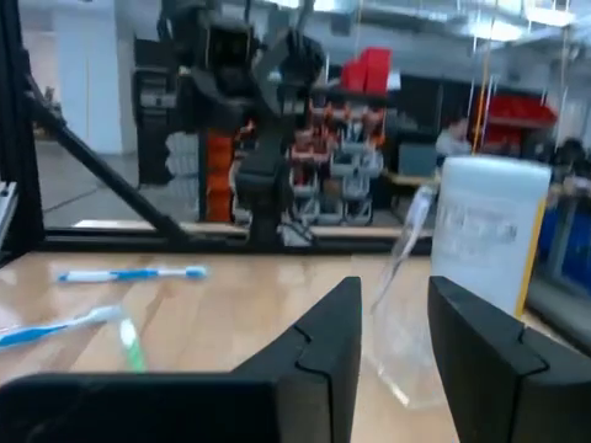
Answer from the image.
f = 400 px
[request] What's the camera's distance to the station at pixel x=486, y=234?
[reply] about 15.0 inches
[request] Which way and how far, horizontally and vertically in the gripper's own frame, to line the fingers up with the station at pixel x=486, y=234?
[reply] right by 4.5 inches; down by 3.5 inches
